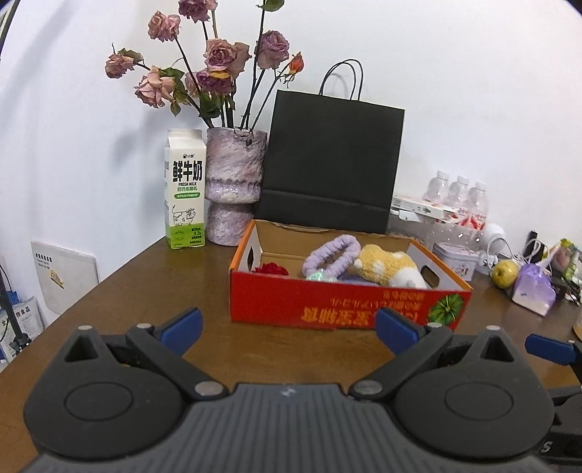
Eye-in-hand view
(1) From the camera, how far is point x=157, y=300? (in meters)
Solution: 0.337 meters.
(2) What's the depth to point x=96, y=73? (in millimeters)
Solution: 537 millimeters.
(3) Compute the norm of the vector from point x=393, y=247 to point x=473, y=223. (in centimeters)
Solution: 25.7 centimeters.
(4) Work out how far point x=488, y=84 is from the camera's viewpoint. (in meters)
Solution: 0.486 meters.
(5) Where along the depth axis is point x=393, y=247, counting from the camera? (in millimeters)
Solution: 527 millimeters.
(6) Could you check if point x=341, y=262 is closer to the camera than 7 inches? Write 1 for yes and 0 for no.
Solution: 0
